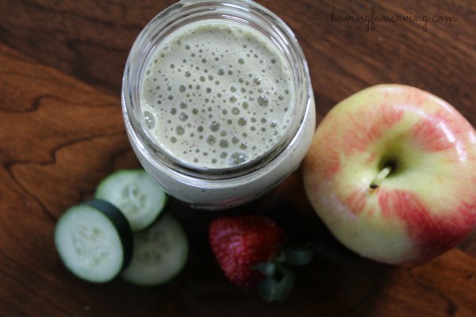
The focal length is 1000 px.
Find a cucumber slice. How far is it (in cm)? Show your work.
Location: (94, 241)
Edges: (78, 204), (111, 279)
Size in pixels = √((111 − 78)² + (279 − 204)²) = 82 px
Actual size ≈ 4.0 cm
Distance from the camera = focal length × actual size / size in pixels = 1000 × 4.0 / 82 = 48.8 cm
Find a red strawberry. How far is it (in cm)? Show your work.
Location: (254, 253)
Edges: (215, 219), (290, 287)
Size in pixels = √((290 − 215)² + (287 − 219)²) = 101 px
Actual size ≈ 4.9 cm
Distance from the camera = focal length × actual size / size in pixels = 1000 × 4.9 / 101 = 48.5 cm
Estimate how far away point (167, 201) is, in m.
0.496
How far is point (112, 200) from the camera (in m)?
0.497
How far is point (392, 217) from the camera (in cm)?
44.2
